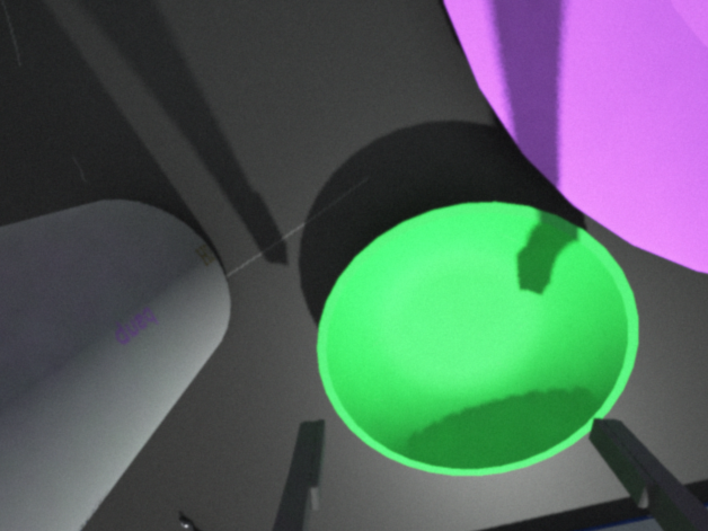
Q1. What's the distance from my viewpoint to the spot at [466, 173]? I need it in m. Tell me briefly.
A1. Maybe 0.132 m.

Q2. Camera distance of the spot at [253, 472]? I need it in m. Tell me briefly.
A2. That's 0.186 m.

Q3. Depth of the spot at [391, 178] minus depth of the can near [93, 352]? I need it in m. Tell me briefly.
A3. By about 0.051 m.

